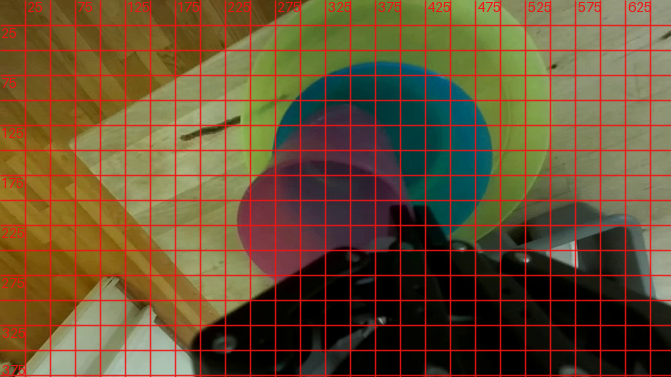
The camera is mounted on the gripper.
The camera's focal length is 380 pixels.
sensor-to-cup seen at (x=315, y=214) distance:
19.1 cm
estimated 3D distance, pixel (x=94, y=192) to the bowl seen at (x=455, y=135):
153.2 cm
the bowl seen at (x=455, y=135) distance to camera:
22.2 cm
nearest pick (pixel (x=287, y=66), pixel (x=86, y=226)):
pixel (x=287, y=66)
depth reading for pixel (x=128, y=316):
163.1 cm
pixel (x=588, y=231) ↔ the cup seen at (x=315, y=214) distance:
16.3 cm
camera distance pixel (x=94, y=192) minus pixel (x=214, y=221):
111.6 cm
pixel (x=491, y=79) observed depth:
22.9 cm
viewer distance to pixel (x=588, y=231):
22.7 cm
